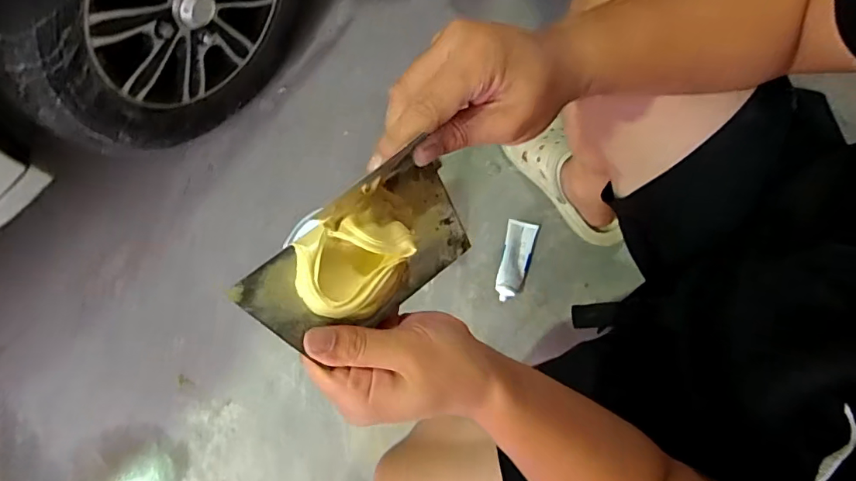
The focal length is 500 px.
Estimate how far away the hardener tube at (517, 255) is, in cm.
85.1
